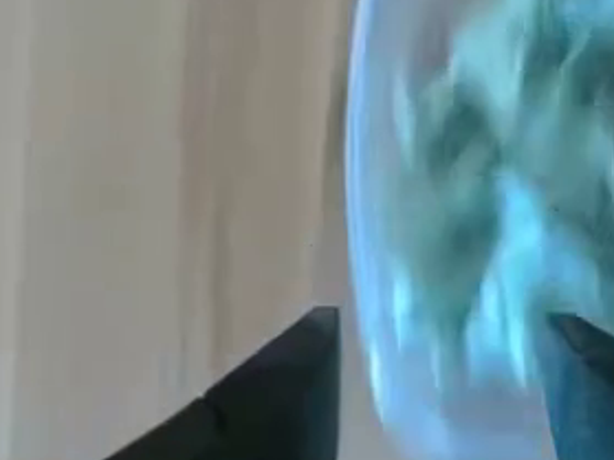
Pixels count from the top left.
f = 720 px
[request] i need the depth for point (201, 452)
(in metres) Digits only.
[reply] 0.065
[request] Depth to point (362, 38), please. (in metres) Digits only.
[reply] 0.206
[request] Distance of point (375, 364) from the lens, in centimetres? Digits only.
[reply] 21.5
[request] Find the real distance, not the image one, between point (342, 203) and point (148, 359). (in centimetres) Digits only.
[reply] 7.6
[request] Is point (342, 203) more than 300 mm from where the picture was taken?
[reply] Nope.
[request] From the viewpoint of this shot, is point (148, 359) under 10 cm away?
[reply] Nope.
